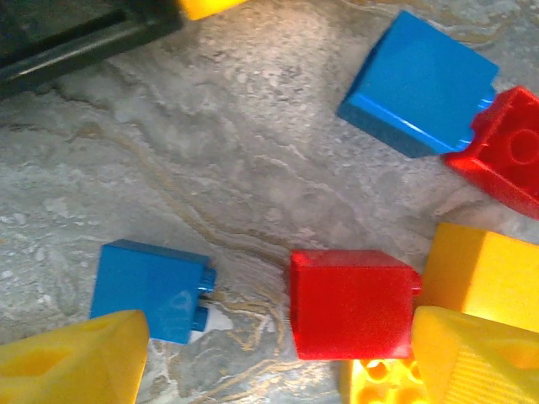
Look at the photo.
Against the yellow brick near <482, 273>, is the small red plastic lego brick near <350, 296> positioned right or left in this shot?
left
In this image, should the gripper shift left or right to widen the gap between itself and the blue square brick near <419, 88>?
left
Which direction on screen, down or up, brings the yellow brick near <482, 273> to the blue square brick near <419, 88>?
up
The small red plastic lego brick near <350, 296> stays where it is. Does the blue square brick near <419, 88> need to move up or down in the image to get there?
down
